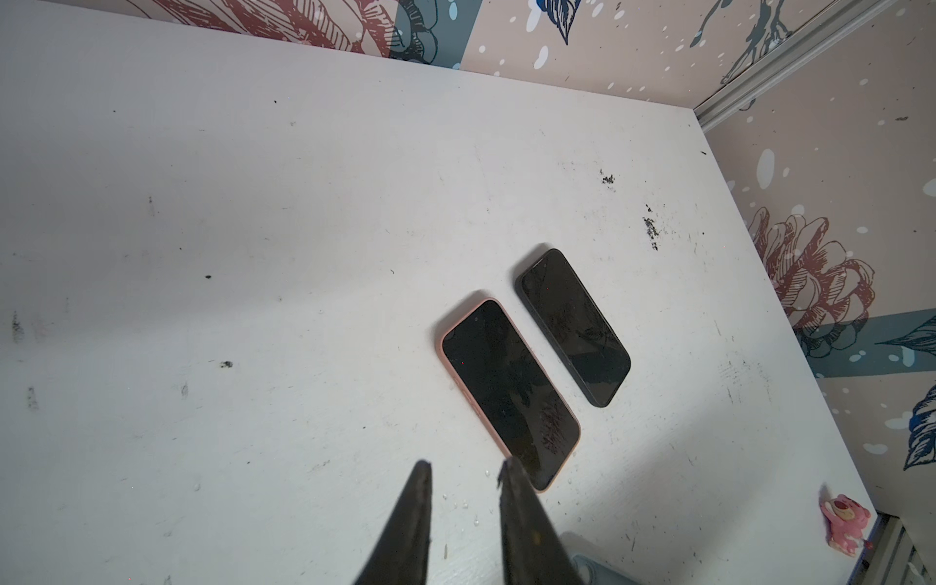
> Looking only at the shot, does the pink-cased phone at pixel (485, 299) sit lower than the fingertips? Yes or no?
No
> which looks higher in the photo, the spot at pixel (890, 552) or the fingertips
The fingertips
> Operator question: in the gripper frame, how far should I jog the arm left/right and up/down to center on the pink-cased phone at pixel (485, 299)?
Right by 0.8 in and down by 2.2 in
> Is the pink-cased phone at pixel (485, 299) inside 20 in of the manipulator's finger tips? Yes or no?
Yes
